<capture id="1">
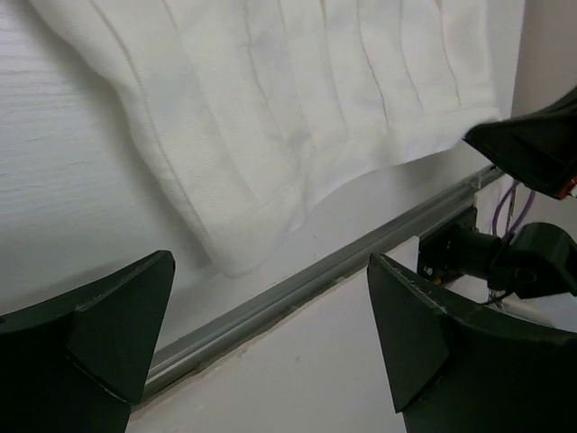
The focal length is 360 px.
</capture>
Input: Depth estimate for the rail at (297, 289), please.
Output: 0.303 meters
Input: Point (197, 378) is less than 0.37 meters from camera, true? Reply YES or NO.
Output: YES
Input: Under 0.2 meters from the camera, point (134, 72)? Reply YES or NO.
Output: YES
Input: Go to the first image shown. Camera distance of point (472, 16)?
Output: 0.354 meters
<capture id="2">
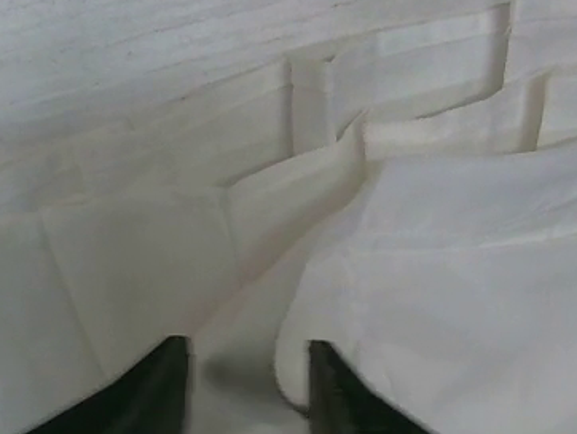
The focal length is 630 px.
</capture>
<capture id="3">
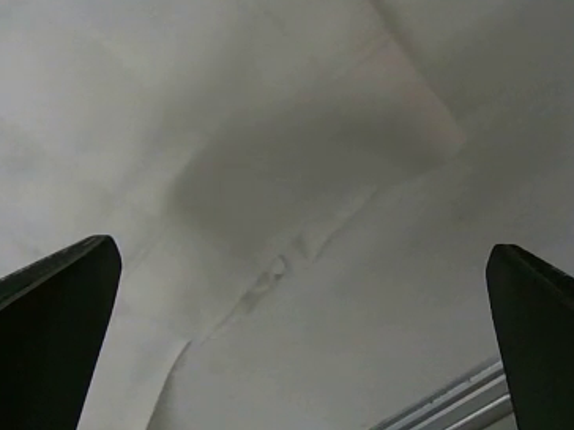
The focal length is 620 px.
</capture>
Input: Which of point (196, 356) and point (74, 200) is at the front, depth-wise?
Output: point (74, 200)
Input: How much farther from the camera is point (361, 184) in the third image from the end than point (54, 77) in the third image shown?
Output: 0.153 meters
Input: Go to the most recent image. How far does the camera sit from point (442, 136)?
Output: 0.189 meters
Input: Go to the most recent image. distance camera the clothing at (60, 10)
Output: 0.169 meters
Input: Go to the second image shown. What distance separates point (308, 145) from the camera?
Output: 0.194 meters
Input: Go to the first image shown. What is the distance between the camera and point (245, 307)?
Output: 0.263 meters
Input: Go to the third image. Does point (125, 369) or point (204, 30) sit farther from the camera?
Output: point (125, 369)
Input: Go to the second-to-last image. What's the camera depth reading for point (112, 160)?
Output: 0.180 meters
